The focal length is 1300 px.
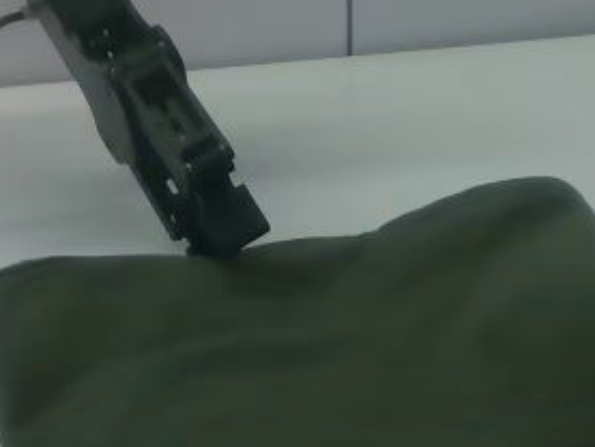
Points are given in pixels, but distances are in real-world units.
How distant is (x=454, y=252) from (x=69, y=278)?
0.151 meters

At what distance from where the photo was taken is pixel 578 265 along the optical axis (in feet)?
1.643

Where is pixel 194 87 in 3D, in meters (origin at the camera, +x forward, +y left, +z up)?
(0.781, 0.061, 0.080)

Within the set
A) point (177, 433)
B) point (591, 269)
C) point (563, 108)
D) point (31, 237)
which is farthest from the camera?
point (563, 108)

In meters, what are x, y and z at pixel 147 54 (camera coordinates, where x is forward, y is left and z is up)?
(0.522, 0.059, 0.066)

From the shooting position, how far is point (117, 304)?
0.486 meters

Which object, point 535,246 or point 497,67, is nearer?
point 535,246

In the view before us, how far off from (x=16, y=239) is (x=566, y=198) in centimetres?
24.0

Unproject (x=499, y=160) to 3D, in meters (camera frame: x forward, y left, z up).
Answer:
(0.647, -0.100, 0.031)

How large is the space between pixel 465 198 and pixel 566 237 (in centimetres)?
5.8

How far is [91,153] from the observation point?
0.678 metres

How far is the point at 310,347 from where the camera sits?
45.3 cm

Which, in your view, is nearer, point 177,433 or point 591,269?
point 177,433

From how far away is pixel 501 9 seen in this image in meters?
0.853

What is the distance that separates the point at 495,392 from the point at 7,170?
1.075 ft

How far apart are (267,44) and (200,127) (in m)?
0.319

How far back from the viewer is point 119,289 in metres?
0.497

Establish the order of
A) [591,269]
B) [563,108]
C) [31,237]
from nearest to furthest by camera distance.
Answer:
[591,269] < [31,237] < [563,108]

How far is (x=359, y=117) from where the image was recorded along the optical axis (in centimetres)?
72.1

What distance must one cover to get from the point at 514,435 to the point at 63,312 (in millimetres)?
179

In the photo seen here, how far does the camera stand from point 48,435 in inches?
15.98

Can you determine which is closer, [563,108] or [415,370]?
[415,370]

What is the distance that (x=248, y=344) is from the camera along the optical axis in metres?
0.457
